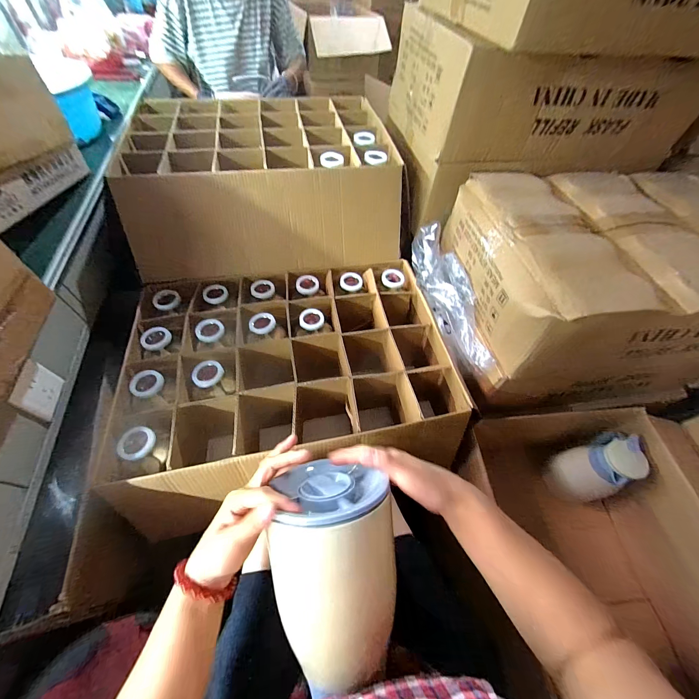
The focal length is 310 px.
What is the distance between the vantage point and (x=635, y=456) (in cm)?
78.5

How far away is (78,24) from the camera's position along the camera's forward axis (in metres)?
1.131

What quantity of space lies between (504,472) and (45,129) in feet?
4.614

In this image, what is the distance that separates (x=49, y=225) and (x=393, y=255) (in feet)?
2.429

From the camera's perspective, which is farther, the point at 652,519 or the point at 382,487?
the point at 652,519

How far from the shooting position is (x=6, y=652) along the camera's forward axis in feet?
1.996

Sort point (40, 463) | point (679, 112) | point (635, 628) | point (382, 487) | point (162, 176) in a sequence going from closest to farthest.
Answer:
point (382, 487) → point (40, 463) → point (162, 176) → point (679, 112) → point (635, 628)

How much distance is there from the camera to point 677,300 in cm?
55.7

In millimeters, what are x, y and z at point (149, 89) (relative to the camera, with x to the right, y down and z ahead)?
(-717, -935, 1108)

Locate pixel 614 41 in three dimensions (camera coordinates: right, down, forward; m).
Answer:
(0.495, -0.575, 0.576)

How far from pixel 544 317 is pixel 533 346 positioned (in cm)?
7.2

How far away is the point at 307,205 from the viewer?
0.742 metres

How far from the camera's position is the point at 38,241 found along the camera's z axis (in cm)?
56.5

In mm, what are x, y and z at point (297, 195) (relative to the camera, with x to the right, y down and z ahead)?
(-123, -363, 728)

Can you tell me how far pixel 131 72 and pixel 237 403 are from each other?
56.67 inches

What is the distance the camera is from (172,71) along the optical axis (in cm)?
104.3

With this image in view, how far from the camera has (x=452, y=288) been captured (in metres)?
0.746

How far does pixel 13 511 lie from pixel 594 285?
985 mm

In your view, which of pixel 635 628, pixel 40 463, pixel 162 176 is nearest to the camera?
pixel 40 463

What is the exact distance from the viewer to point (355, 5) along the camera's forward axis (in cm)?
198.0

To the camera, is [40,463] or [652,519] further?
[652,519]

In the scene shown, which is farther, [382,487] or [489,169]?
[489,169]

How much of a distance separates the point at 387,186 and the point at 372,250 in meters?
0.156
